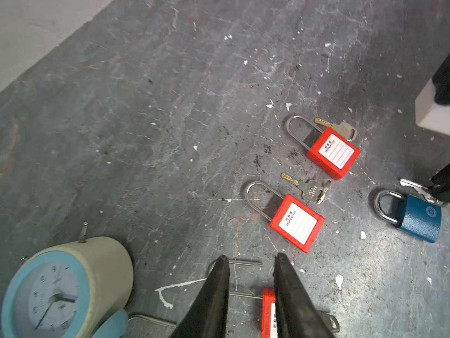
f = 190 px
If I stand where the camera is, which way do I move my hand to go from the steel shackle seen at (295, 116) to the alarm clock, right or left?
left
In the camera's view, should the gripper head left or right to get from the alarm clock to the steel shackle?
right
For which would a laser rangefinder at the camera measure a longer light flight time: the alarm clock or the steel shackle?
the steel shackle
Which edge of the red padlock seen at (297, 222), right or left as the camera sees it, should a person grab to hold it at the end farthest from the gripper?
right
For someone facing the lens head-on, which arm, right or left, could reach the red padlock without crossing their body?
left
